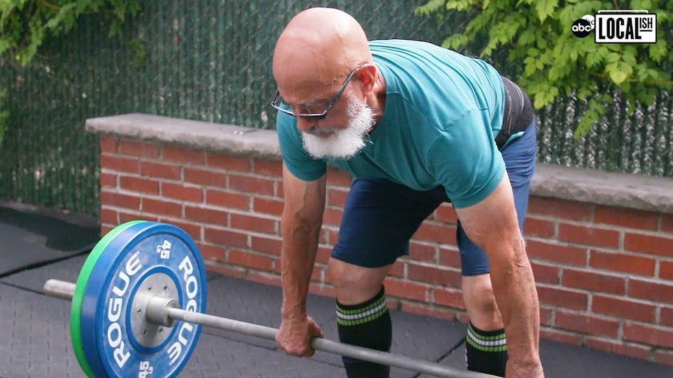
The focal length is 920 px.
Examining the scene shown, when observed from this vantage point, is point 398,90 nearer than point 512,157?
Yes

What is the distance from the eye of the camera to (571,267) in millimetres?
3516

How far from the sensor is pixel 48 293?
299cm

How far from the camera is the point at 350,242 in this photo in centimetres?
275

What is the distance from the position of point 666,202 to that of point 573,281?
490mm

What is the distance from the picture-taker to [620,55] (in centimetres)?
337

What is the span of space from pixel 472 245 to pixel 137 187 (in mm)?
2440

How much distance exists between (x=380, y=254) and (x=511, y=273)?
0.62 m

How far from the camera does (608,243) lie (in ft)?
11.2

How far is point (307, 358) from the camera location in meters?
3.49

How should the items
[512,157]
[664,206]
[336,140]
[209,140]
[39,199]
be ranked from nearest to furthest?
[336,140]
[512,157]
[664,206]
[209,140]
[39,199]

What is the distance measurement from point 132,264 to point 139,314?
0.56ft

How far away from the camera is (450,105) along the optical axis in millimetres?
2174

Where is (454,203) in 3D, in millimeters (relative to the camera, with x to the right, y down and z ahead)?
(287, 35, 2217)

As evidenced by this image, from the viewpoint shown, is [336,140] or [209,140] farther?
[209,140]

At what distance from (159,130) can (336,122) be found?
93.3 inches

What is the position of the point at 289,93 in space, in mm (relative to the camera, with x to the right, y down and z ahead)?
(-109, -221, 2117)

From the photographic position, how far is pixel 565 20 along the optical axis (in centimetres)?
336

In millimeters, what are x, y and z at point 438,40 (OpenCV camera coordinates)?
(426, -620, 3826)

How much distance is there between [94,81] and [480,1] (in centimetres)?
234

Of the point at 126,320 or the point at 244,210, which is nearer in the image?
the point at 126,320

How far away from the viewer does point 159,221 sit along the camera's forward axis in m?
4.52

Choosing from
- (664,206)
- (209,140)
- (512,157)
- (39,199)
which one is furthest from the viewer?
(39,199)
